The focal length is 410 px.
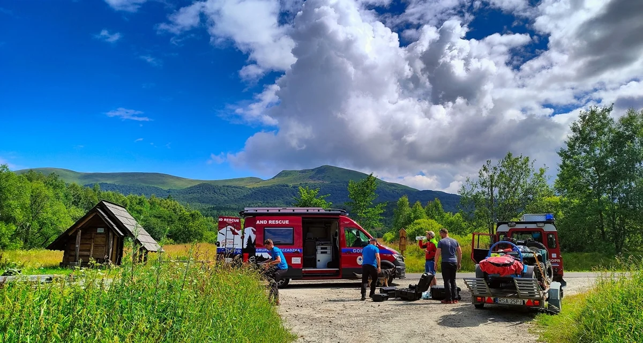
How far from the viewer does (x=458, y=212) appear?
37344 mm

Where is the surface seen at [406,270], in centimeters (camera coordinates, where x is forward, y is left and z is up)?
(2230, -458, -533)

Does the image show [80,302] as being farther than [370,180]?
No

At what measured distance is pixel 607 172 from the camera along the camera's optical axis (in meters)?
34.0

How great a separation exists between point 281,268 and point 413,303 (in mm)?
3719

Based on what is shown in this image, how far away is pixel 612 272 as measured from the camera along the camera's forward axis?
7.14m

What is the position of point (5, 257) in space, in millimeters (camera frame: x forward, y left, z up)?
(10555, 8079, -2196)

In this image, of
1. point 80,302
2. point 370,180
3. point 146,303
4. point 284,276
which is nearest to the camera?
point 80,302

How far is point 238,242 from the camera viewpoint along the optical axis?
1638cm

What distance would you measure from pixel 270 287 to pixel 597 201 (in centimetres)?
3431

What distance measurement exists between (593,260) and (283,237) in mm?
27559

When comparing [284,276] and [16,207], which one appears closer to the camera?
[284,276]

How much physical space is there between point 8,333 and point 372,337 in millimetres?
5906

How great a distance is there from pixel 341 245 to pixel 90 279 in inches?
498

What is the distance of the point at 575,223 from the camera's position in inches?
1355

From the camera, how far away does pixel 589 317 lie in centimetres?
633

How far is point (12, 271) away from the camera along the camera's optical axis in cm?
588

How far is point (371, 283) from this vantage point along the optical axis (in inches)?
472

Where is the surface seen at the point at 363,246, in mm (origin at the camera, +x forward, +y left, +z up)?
(15609, -1568, -2843)

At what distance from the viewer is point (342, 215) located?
15906 millimetres

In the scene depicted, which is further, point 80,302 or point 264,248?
point 264,248

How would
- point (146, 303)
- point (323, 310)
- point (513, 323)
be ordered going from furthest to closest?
point (323, 310) → point (513, 323) → point (146, 303)

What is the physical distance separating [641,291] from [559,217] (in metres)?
36.6
